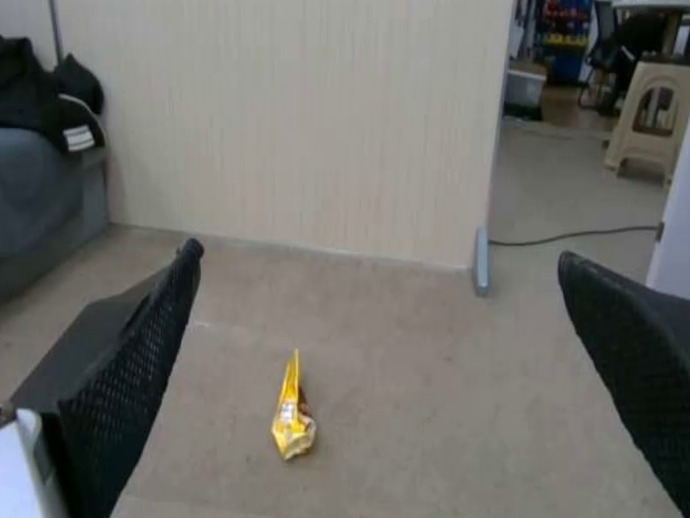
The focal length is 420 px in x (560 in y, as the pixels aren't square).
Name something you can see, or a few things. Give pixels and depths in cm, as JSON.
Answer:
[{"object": "wrapper", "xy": [293, 412], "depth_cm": 71.9}]

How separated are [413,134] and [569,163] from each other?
5.301ft

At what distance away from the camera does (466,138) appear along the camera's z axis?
115.4cm

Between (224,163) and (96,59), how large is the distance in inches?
16.66

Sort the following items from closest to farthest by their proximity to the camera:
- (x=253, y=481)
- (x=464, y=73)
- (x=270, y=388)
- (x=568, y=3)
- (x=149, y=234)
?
(x=253, y=481), (x=270, y=388), (x=464, y=73), (x=149, y=234), (x=568, y=3)

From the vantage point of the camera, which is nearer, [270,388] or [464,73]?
[270,388]

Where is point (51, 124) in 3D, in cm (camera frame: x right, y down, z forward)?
(-74.3, -25.5, 108.2)

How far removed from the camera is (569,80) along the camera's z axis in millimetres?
6030

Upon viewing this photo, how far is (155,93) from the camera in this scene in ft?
4.08

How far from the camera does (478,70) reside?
3.628 feet

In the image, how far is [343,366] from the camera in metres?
0.87

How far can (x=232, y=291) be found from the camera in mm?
1089

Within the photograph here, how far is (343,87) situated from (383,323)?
501mm

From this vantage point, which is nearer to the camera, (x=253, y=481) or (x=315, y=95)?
(x=253, y=481)

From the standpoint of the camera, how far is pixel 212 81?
1.21m

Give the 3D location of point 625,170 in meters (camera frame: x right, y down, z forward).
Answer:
(1.545, -0.364, 2.310)

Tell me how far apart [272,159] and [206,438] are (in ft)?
2.30

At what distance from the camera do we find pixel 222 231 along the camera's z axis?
1328 mm
